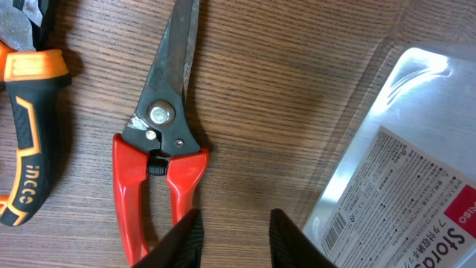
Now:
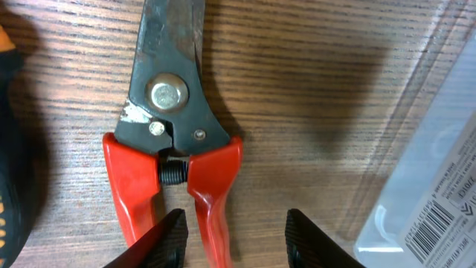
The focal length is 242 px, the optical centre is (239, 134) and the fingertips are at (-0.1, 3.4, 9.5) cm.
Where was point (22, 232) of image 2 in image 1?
[44, 195]
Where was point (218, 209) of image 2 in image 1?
[186, 198]
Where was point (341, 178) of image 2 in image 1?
[285, 190]
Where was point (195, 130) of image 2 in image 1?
[177, 140]
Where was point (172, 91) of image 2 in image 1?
[164, 113]
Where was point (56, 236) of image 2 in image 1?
[63, 204]
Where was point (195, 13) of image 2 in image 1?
[185, 66]
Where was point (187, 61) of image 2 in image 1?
[176, 95]
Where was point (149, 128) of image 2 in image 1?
[145, 134]
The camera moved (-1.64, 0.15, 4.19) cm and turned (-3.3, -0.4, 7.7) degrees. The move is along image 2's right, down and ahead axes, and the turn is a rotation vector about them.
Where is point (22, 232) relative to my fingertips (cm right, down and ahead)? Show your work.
Match in image 1: (44, 195)
Lens distortion: small
With the camera's turn undone = (44, 195) rotated by (3.3, 0.4, -7.7) degrees = (59, 205)
Parallax in x = 59 - 22 = 37 px
Pixels from centre = 59 - 239 = -180 px
Depth = (focal length * move right - pixels from centre * move ahead) / parallax = (242 * (-1.64) - (-180) * 4.19) / 37 = (-396.88 - (-754.2)) / 37 = 357.32 / 37 = 9.7 cm
Right of the camera = (x - centre x) * depth / focal length = (22 - 239) * 9.7 / 242 = -8.7 cm
Down from the camera = (y - centre y) * depth / focal length = (232 - 134) * 9.7 / 242 = 3.9 cm
From the fingertips = (right, down, depth) - fingertips = (-8.7, 3.9, 9.7) - (-0.1, 3.4, 9.5) = (-8.6, 0.5, 0.2) cm
Between the fingers? no
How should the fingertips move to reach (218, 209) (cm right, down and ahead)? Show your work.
Match in image 1: (186, 198)
Lens distortion: small
With the camera's turn undone = (186, 198) rotated by (3.3, 0.4, -7.7) degrees = (196, 190)
Parallax in x = 196 - 218 = -22 px
Pixels from centre = 196 - 239 = -43 px
Depth = (focal length * move right - pixels from centre * move ahead) / parallax = (242 * (-1.64) - (-43) * 4.19) / (-22) = (-396.88 - (-180.17)) / (-22) = -216.71 / (-22) = 9.9 cm
Right of the camera = (x - centre x) * depth / focal length = (218 - 239) * 9.9 / 242 = -0.9 cm
Down from the camera = (y - centre y) * depth / focal length = (209 - 134) * 9.9 / 242 = 3.1 cm
From the fingertips = (right, down, depth) - fingertips = (-0.9, 3.1, 9.9) - (-0.1, 3.4, 9.5) = (-0.8, -0.3, 0.4) cm
Between the fingers? yes
